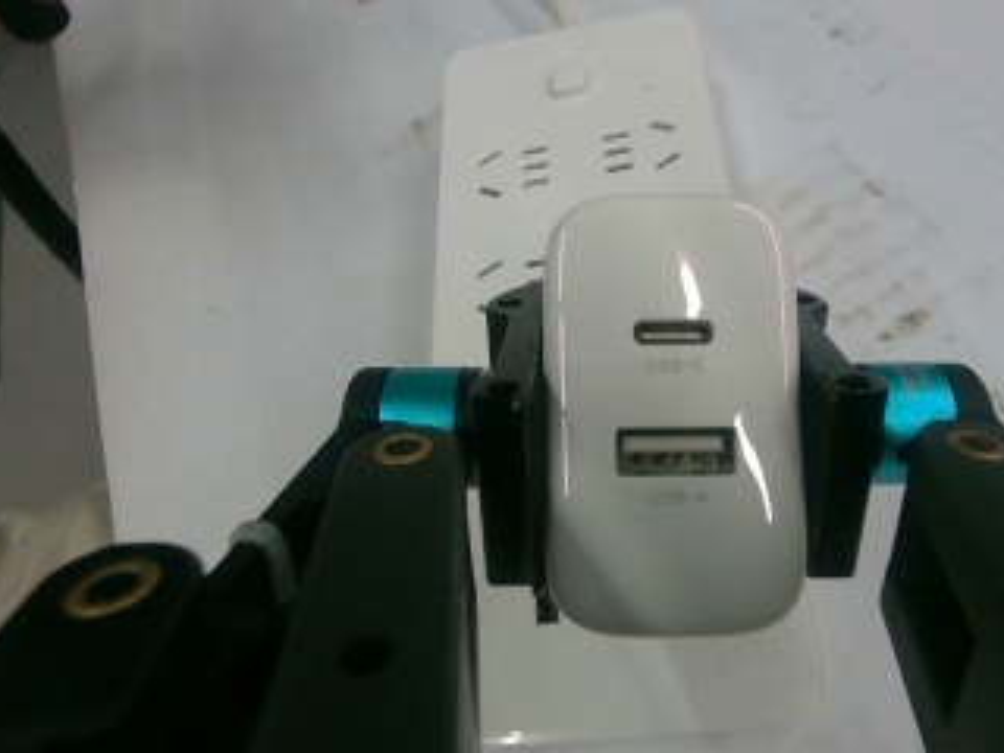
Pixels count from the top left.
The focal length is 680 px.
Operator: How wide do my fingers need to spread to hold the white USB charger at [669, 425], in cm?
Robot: About 3.3 centimeters
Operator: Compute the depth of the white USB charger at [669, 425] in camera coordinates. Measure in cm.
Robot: About 9.1 centimeters
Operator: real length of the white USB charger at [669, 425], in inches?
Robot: About 2.4 inches
